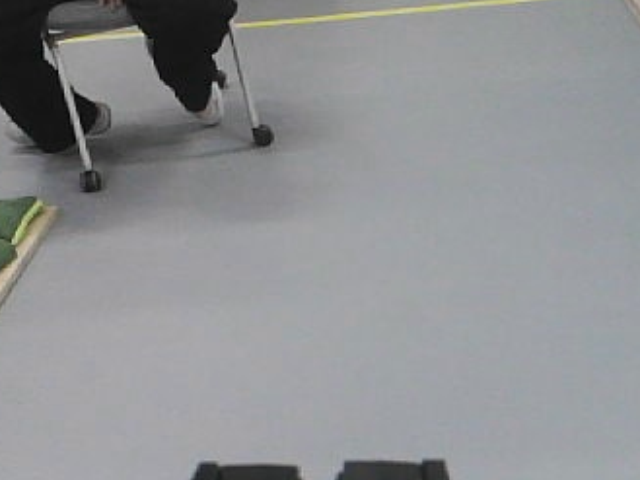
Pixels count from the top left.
Let me know the depth of the point at (592, 280). A rough figure will do.
~1.8m
depth from camera for the point at (111, 100)
A rough figure will do.
~3.0m
Estimate the distance from the camera to the point at (286, 90). A rough figure will do.
~2.9m
Please report the distance between the lens and the point at (602, 479). A rough figure will do.
~1.3m
How far away does the point at (582, 187) sit from the point where this was shot? A rough figure will do.
~2.1m
Does the camera see the point at (0, 238) from a shorter distance than the point at (236, 366)? (Y/N)
N
